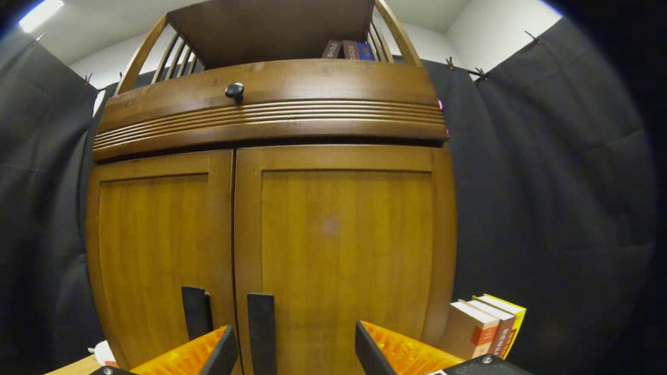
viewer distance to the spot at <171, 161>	288 mm.
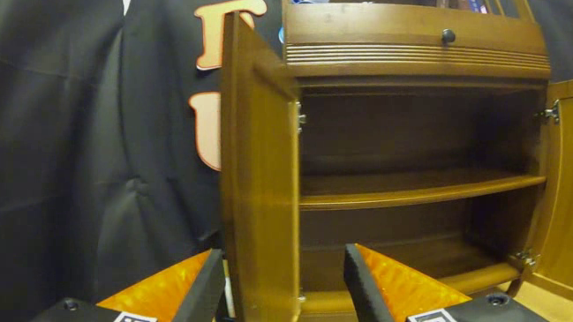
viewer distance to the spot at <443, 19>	378 mm.
